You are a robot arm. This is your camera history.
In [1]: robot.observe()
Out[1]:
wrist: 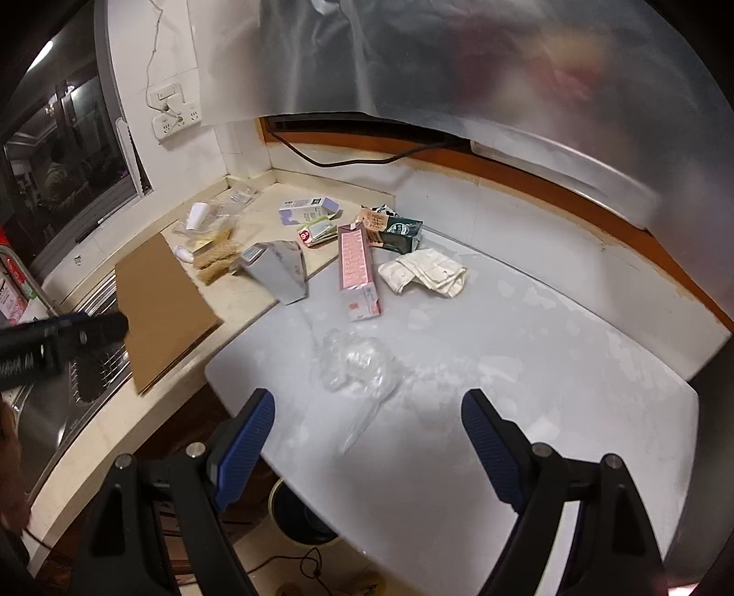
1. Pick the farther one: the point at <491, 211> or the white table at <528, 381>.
The point at <491, 211>.
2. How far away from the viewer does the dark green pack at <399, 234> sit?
It's 374 millimetres away.
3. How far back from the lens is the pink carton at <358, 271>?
That's 303 millimetres.
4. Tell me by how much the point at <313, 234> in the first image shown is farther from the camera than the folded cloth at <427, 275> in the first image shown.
Roughly 110 millimetres farther from the camera.
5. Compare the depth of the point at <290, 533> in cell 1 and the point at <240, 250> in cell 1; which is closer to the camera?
The point at <240, 250> in cell 1 is the nearer one.
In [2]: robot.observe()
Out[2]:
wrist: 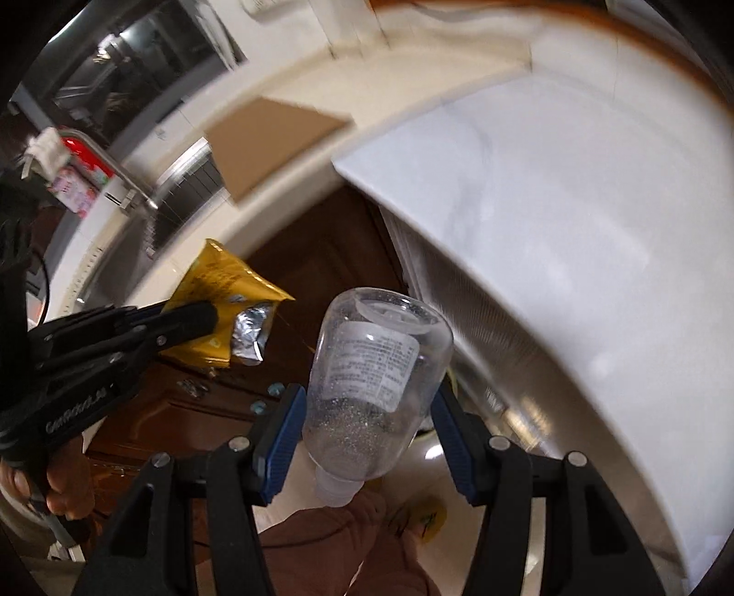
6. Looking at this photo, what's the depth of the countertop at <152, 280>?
Approximately 258 millimetres.
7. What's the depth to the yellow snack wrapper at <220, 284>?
135 millimetres, roughly.
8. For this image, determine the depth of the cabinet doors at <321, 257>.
About 360 millimetres from the camera.
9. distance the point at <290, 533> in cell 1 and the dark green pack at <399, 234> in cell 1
My estimate is 769 millimetres.
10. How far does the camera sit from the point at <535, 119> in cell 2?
It's 179 millimetres away.
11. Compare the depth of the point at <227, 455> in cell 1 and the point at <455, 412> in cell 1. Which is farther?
It would be the point at <455, 412> in cell 1.
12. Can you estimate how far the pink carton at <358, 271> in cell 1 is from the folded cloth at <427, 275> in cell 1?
Approximately 81 millimetres.
